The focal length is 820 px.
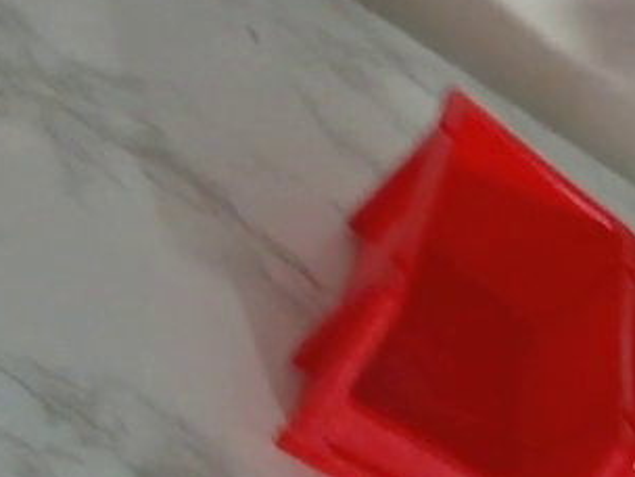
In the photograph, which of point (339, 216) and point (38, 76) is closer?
point (38, 76)

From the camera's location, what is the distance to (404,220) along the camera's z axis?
0.31 metres

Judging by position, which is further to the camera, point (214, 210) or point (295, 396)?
point (214, 210)

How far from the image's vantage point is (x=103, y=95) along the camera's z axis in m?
0.37

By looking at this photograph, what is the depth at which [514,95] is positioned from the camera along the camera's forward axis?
589mm

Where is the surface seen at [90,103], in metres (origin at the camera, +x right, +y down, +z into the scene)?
(-0.095, -0.057, 0.368)

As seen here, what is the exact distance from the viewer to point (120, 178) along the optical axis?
35.3cm

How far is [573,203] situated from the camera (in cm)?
38.9

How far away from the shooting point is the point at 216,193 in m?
0.38

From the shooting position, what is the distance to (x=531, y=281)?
410 millimetres

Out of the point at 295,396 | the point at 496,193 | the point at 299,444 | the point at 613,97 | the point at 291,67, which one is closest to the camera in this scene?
the point at 299,444

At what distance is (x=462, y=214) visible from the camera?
402mm

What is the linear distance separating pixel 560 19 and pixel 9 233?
1.278 feet

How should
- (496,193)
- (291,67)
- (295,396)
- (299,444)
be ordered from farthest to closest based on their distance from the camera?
(291,67) > (496,193) > (295,396) > (299,444)

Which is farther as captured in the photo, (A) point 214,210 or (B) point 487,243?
(B) point 487,243

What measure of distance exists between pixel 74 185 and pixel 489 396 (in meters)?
0.21

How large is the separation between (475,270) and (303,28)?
0.582 ft

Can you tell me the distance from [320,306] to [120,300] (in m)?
0.09

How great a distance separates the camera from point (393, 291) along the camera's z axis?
0.922 feet

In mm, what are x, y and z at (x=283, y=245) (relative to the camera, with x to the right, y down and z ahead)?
(-15, 4, 379)

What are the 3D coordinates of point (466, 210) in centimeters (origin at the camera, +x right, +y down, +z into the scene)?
(7.4, -1.4, 39.9)

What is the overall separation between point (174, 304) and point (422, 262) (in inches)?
5.43

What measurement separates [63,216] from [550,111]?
38.8 centimetres
